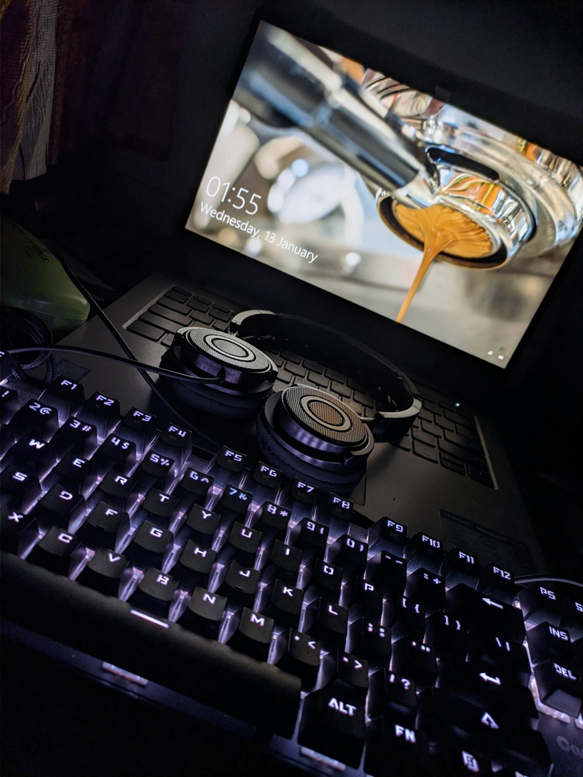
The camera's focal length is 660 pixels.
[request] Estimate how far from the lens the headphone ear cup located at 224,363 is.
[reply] 13.7 inches
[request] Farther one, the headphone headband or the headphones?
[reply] the headphone headband
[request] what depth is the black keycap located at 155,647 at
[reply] 9.3 inches
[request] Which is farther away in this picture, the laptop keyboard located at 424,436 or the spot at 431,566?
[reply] the laptop keyboard located at 424,436
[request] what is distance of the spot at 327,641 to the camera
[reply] 10.0 inches
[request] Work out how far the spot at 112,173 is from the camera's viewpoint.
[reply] 20.7 inches
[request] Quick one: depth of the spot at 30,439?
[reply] 10.3 inches
